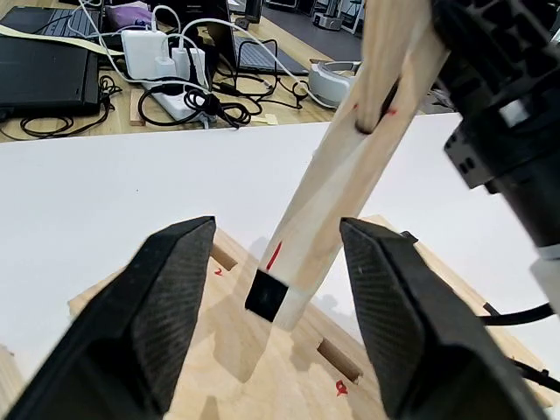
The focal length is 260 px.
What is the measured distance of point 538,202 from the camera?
0.130 metres

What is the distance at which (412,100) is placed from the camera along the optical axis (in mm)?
135

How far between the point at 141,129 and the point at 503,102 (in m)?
0.477

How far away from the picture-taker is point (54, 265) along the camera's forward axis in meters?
0.246

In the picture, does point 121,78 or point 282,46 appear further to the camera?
point 282,46

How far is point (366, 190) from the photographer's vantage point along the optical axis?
0.475 ft

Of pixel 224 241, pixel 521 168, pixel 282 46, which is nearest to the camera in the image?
pixel 521 168

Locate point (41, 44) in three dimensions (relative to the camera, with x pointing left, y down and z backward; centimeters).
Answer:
(51.7, -37.7, -56.5)

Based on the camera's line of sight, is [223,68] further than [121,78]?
Yes

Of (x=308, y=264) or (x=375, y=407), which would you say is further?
(x=375, y=407)

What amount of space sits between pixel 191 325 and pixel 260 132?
463mm

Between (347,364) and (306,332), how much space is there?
39 millimetres

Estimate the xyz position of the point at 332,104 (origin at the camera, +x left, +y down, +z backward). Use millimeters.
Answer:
(-135, -277, -655)

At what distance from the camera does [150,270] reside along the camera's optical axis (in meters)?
0.063

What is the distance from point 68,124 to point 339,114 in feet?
1.522

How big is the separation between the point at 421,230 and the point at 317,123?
320mm

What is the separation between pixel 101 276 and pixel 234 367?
15.3cm

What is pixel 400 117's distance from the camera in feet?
0.448

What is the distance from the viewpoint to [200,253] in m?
0.087

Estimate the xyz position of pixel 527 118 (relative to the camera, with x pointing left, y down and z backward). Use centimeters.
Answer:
(-11.8, -4.6, -12.4)

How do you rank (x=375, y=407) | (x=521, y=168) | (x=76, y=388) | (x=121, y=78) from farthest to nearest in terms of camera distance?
(x=121, y=78) > (x=375, y=407) > (x=521, y=168) > (x=76, y=388)

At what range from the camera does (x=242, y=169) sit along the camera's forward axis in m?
0.410

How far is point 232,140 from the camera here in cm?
46.4
